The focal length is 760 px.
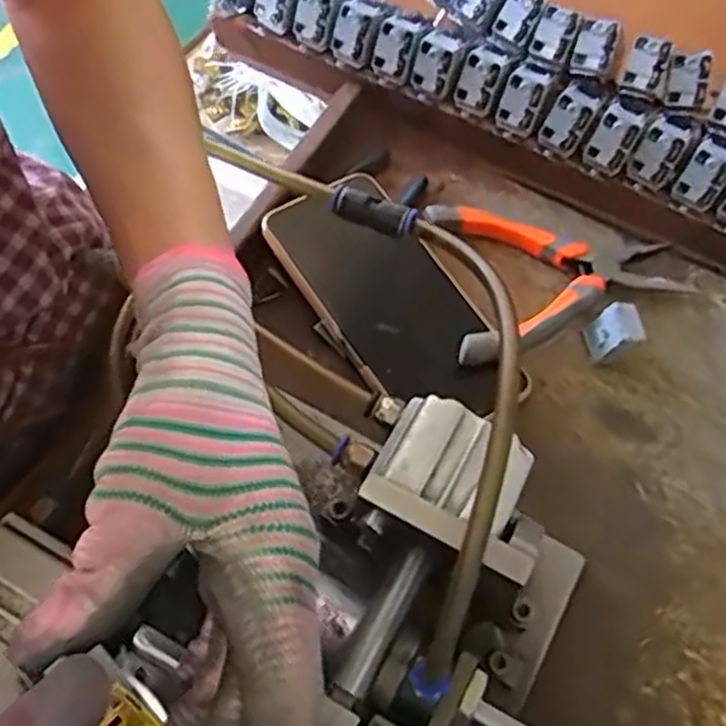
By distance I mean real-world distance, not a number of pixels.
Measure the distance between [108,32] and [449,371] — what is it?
225 millimetres

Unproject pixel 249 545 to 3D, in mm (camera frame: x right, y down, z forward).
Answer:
(-33, 53, 219)

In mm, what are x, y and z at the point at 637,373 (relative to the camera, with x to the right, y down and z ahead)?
(153, 6, 420)

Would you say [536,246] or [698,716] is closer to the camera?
[698,716]

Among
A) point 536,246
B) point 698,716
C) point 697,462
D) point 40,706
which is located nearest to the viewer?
point 40,706

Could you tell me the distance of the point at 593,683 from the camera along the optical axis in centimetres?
35.4

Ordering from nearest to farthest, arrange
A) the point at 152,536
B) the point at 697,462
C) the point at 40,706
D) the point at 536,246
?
1. the point at 40,706
2. the point at 152,536
3. the point at 697,462
4. the point at 536,246

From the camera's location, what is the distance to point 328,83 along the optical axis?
488 mm

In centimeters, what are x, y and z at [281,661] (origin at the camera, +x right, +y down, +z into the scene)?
(-2.2, 8.2, 20.6)

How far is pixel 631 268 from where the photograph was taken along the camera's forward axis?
17.51 inches

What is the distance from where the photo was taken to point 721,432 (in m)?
0.408

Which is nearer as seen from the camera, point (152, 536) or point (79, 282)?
point (152, 536)

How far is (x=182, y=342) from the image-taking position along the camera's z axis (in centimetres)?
25.1

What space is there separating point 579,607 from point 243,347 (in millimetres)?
221

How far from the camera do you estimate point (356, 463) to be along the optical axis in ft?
1.055

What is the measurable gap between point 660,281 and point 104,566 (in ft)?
1.152

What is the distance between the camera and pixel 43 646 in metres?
0.204

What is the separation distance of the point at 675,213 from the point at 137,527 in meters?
0.359

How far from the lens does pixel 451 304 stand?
16.72 inches

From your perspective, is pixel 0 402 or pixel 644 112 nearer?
pixel 0 402

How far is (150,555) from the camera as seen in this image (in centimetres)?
21.8

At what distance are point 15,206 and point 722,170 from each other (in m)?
0.362

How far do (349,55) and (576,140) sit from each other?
149mm
